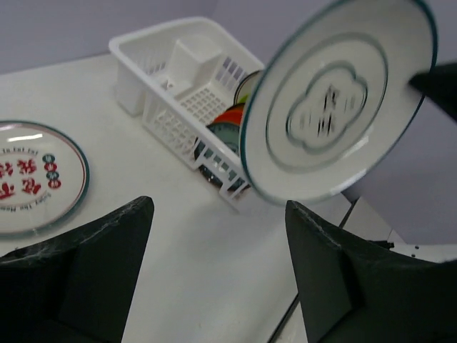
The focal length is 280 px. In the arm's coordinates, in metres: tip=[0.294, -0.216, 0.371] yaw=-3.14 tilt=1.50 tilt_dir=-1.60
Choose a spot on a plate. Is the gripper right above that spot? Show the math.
Plate: pixel (43, 164)
Where the gripper would land: (119, 305)
Error right in the image ≈ -0.166 m
Error up in the image ≈ 0.191 m
Image right, in the arm's axes = (cos(yaw), sin(yaw)) = (cos(-3.14), sin(-3.14)) = (-1.000, -0.002)
Image up, in the arm's axes = (-sin(yaw), cos(yaw)) = (0.002, -1.000)
Move = error right * image right + error up * image up = -0.166 * (-1.000, -0.002) + 0.191 * (0.002, -1.000) = (0.166, -0.191) m
New position = tip + move = (0.294, -0.216) + (0.166, -0.191) = (0.460, -0.407) m
Distance to move = sqrt(0.166^2 + (-0.191)^2) = 0.253 m
Lined up (within 0.02 m)? 0.253 >= 0.02, so no
